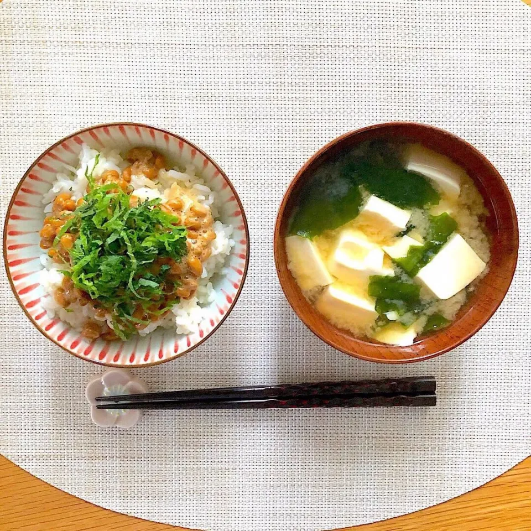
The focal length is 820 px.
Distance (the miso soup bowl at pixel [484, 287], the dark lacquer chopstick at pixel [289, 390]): 13.2cm
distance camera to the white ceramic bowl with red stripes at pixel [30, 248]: 47.4cm
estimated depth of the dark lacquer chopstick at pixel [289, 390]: 50.5cm
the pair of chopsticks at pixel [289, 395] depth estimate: 50.4cm
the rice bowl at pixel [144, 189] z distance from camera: 46.8cm
